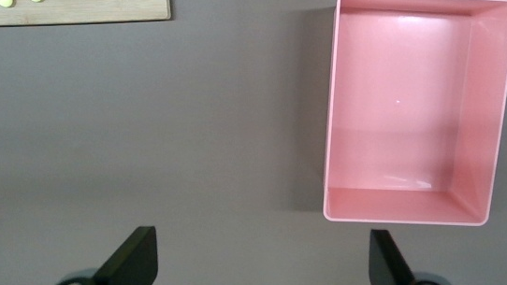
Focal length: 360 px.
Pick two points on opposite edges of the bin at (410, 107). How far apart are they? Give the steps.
Real size ≈ 25.0 cm
Opposite edges: (329, 104), (504, 115)
Size in pixels = sqrt((504 - 329)^2 + (115 - 104)^2) = 175 px
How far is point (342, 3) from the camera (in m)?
0.526
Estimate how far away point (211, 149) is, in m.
0.602
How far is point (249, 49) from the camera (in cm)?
57.5
